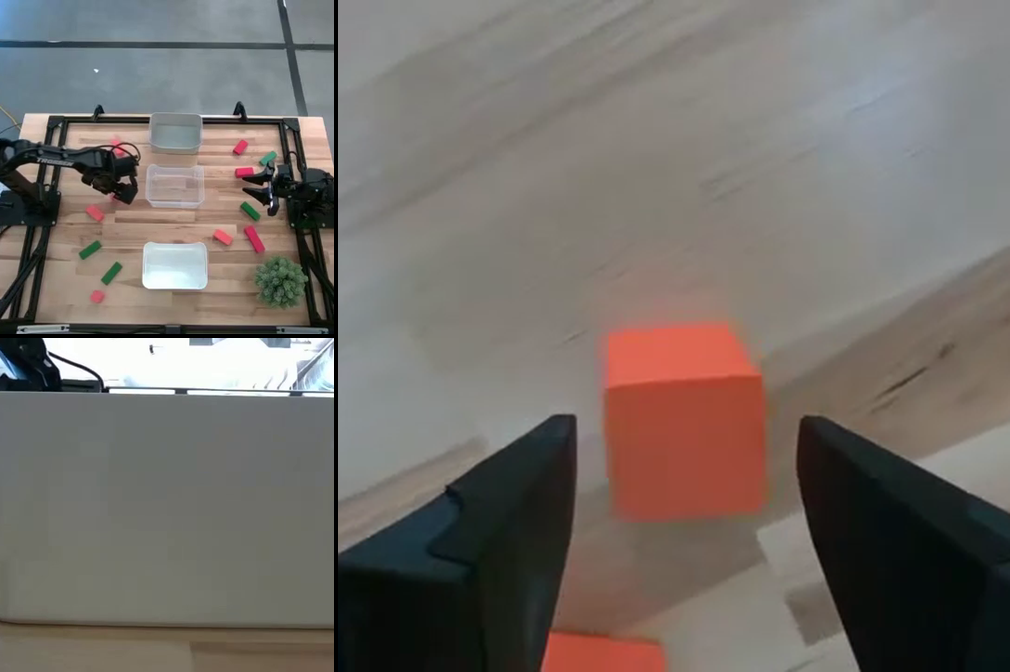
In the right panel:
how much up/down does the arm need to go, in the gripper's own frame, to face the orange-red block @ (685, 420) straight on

It's 3 millimetres up.

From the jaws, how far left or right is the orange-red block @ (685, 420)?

My estimate is 2 millimetres to the left.

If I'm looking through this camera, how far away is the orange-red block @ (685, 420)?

About 112 millimetres.

